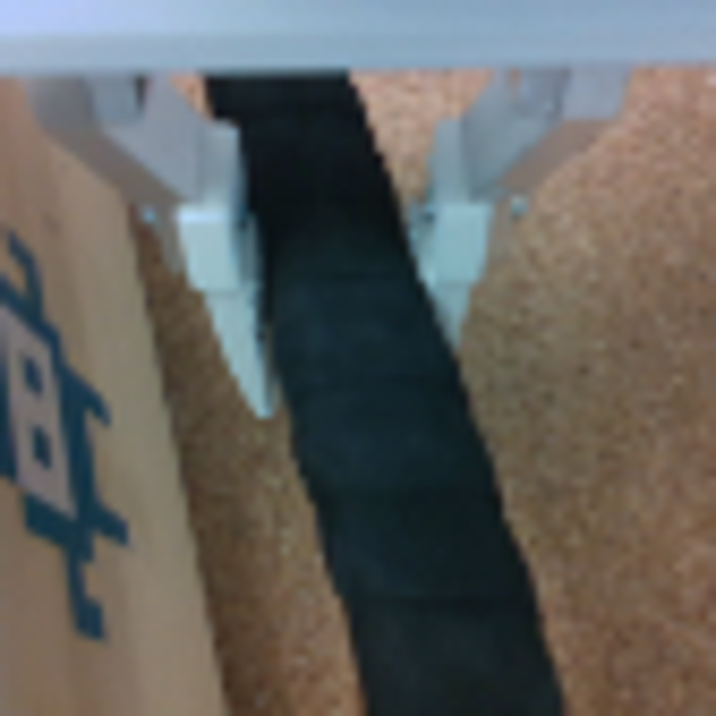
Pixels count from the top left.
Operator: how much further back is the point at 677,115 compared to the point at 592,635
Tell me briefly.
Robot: 2.4 inches.
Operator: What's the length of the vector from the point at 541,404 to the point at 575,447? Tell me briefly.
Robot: Roughly 0.7 inches in a straight line.
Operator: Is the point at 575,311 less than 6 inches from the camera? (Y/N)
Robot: N
